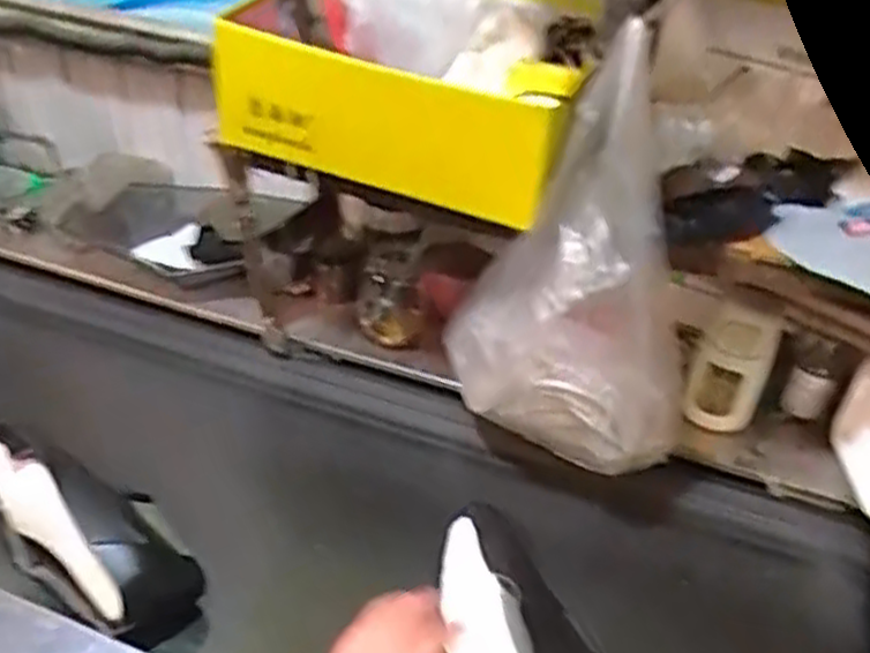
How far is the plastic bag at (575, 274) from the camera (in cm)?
81.3
